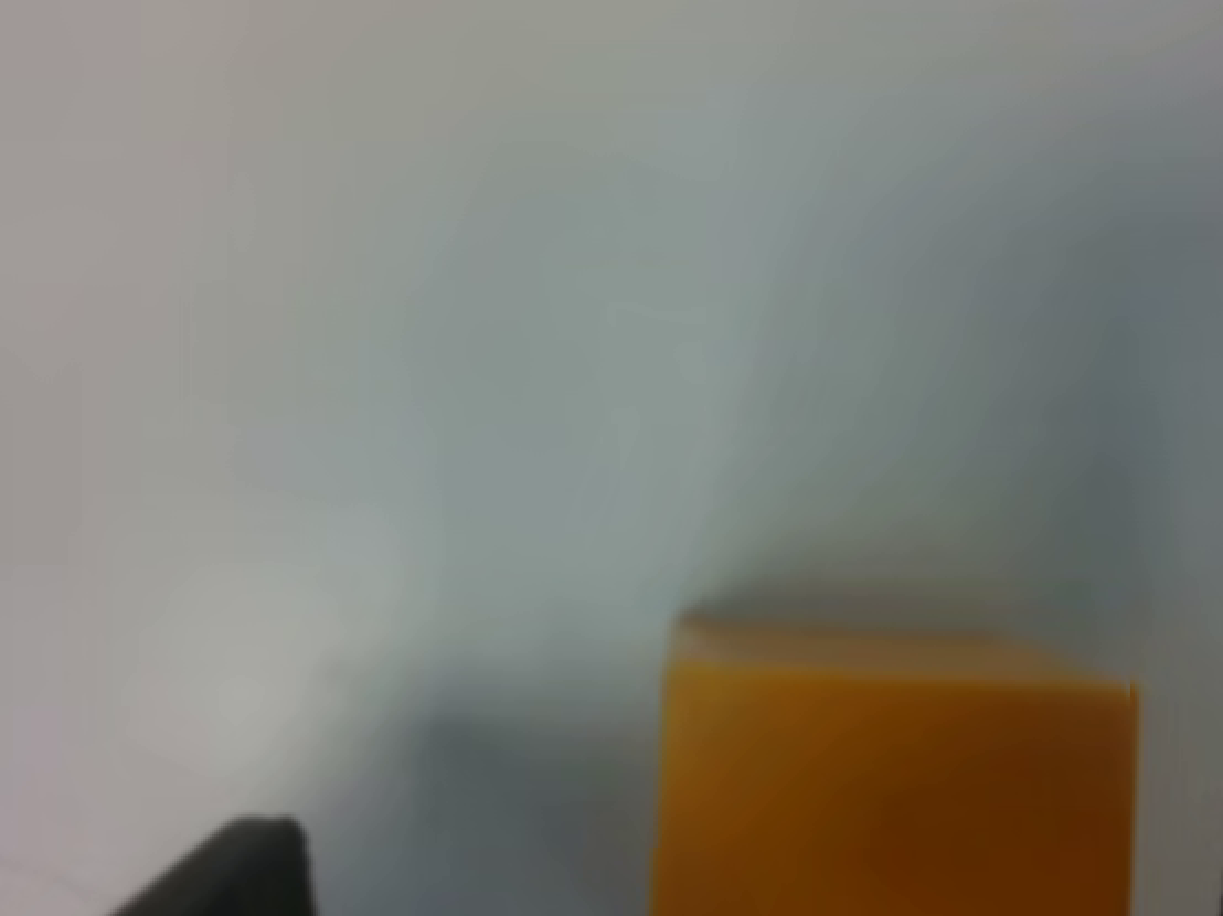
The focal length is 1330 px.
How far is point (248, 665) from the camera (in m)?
0.146
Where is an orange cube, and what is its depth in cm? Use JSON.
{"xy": [895, 848], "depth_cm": 10.6}
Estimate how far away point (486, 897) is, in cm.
14.7
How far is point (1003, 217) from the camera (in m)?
0.147
